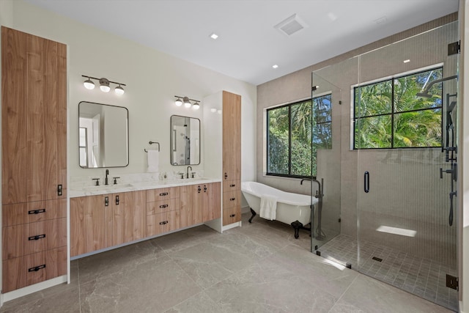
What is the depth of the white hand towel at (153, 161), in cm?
338.3
